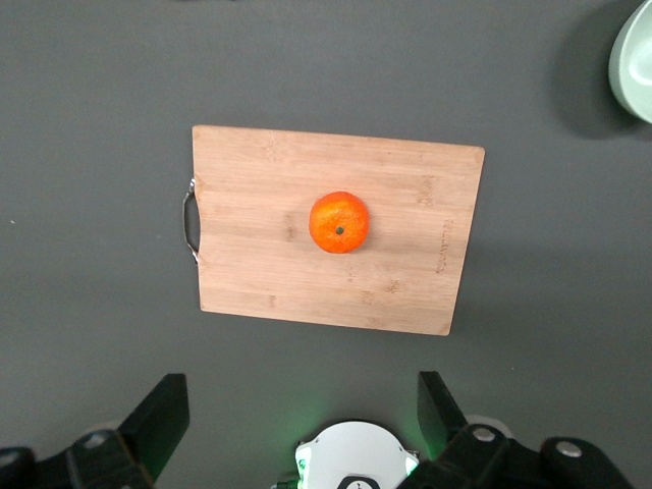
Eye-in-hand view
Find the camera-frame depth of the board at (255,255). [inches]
19.5
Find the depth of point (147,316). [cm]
54.7
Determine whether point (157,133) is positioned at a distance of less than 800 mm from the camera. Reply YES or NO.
YES
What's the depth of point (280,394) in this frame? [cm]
57.3
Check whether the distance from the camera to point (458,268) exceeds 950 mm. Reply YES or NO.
NO
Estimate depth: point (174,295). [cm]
53.3
